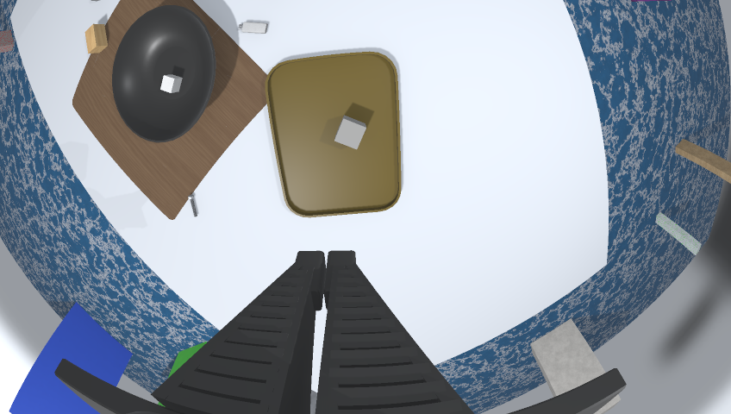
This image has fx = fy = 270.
**Please say if the tray at pixel x=314, y=124 is on the left or right of the tool. Format: JSON**
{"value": "left"}

**The cube at pixel x=171, y=83, relative to the gripper: left side or right side? Format: JSON**
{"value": "left"}

**From the hand camera, give the cube at pixel x=171, y=83's vertical offset from the gripper centerline. Give it in m. A rough figure will do. Format: JSON Count up as positive.**
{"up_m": 0.08}

**whats the distance gripper tips -> the cube at pixel x=350, y=132
Give it in m. A rough figure will do. Format: JSON**
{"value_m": 0.27}

**Distance of the bolt at pixel x=193, y=204 from the gripper fingertips? Give it in m. A rough figure will do. Format: JSON**
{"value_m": 0.41}

**Am I to the right of point x=292, y=252, meaning I should slide left? Format: JSON**
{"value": true}

**Describe the move, relative to the hand, that would put the fingertips at point x=402, y=38. Give it in m. A rough figure will do. Format: JSON Positive means left and up and forward.**
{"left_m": -0.07, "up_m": 0.11, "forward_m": 0.30}

